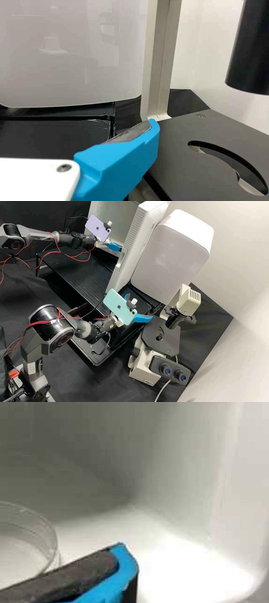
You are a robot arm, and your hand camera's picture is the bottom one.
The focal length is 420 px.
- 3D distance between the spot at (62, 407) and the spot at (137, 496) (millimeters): 123
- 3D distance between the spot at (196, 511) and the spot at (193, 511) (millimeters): 3
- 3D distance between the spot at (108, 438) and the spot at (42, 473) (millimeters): 72
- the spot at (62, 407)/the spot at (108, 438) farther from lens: spot at (62, 407)
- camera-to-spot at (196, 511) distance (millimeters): 249
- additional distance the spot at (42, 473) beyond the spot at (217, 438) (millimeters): 125
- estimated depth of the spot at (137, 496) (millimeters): 297
